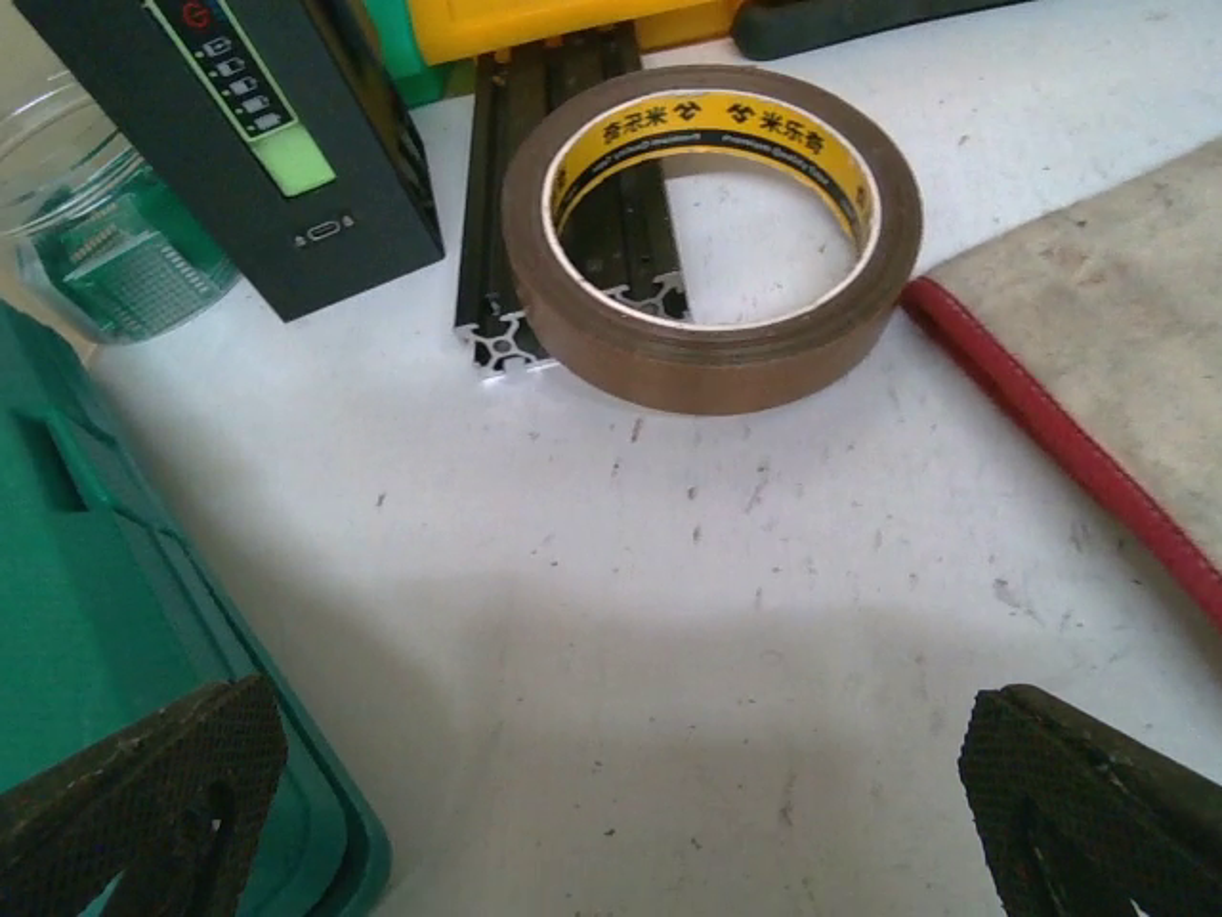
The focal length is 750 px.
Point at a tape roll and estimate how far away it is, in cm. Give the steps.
Location: (663, 363)
Edges: (506, 240), (919, 240)
Span in pixels = 919 - 506 = 413 px
Physical span ≈ 9.4 cm
Distance = focal length * physical span / span in pixels = 750 * 9.4 / 413 = 17.1 cm
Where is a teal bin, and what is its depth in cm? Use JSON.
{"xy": [121, 621], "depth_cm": 12.9}
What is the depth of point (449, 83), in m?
0.291
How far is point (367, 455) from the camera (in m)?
0.199
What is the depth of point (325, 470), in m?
0.200
